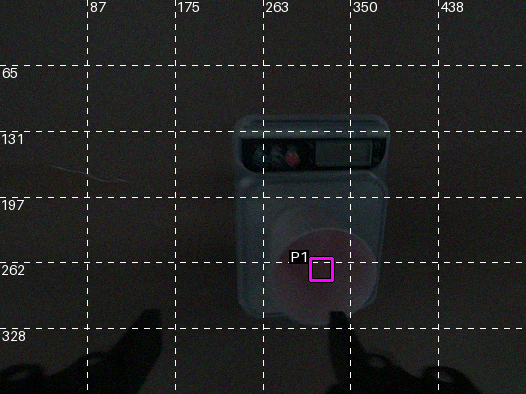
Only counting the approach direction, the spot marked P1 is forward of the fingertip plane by 146 mm.
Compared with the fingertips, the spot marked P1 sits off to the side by 65 mm to the right.
